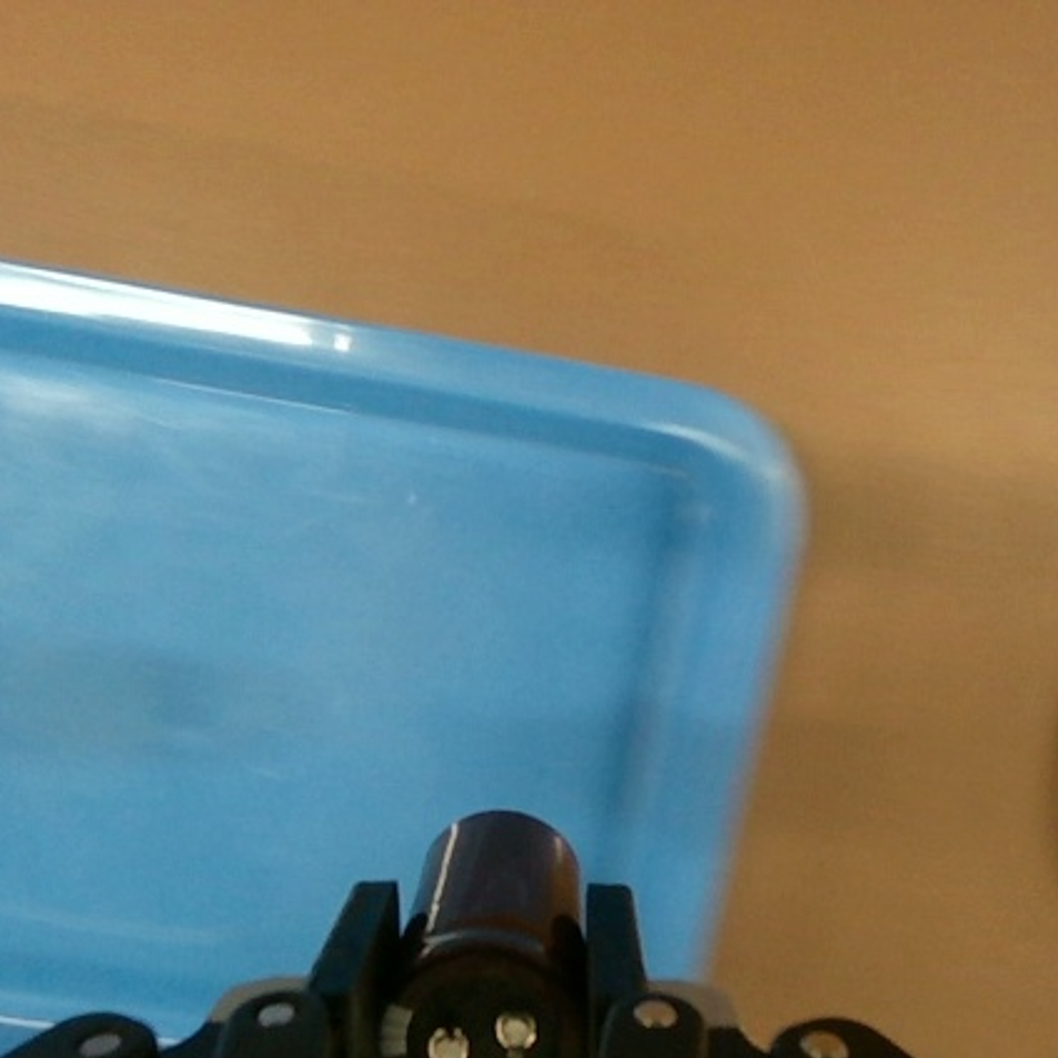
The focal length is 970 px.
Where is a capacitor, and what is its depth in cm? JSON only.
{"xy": [482, 1024], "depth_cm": 12.8}
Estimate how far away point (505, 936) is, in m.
0.130
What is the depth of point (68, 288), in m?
0.245
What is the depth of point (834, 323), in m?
0.287
